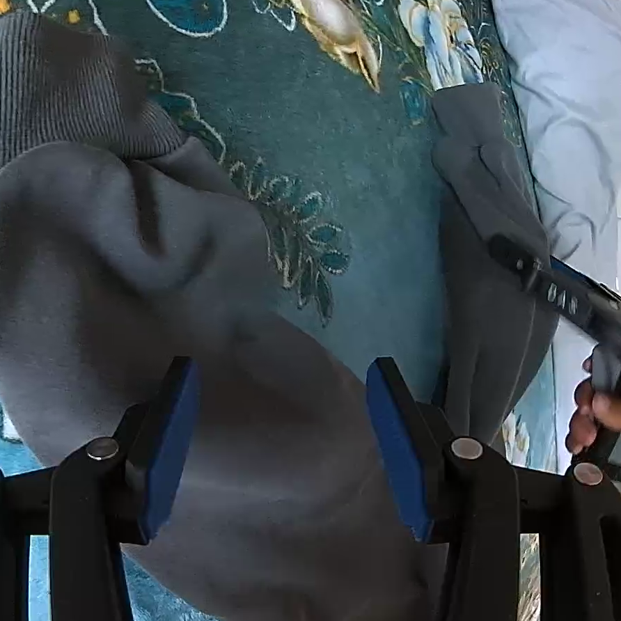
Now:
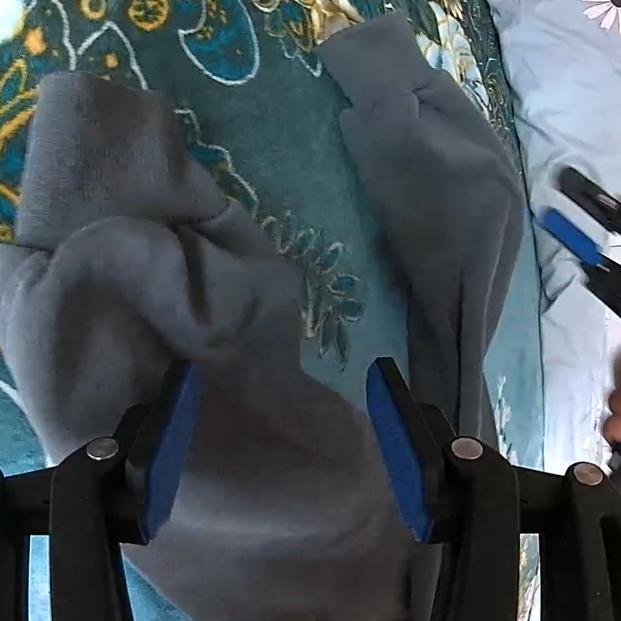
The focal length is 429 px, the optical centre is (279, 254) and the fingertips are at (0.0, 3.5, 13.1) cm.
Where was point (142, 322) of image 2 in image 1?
[88, 249]
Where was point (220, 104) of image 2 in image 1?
[185, 55]
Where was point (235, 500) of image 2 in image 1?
[203, 453]
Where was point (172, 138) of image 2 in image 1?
[126, 78]
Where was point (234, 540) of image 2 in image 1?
[204, 500]
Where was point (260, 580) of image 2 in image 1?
[238, 548]
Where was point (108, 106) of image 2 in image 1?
[58, 44]
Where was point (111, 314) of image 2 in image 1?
[49, 237]
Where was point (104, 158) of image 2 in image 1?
[53, 93]
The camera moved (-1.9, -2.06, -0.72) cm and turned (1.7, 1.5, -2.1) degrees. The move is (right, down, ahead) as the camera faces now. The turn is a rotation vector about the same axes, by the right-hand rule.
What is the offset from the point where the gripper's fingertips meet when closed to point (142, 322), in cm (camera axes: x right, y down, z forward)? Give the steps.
In image 1: (88, 249)
Lens distortion: too large to triangulate
Depth ~ 12.4 cm
Right of the camera ~ -4.1 cm
Down from the camera ~ 2.1 cm
From the fingertips = (right, down, depth) - fingertips = (-4.1, 2.1, 12.4) - (0.0, 3.5, 13.1) = (-4.1, -1.4, -0.7) cm
Is that point where the fingertips would close? maybe
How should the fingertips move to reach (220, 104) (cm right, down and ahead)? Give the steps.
In image 1: (185, 55)
Lens distortion: too large to triangulate
Depth ~ 20.0 cm
Right of the camera ~ -2.9 cm
Down from the camera ~ -7.3 cm
From the fingertips = (right, down, depth) - fingertips = (-2.9, -7.3, 20.0) - (0.0, 3.5, 13.1) = (-2.9, -10.8, 6.9) cm
Is that point where the fingertips would close? no
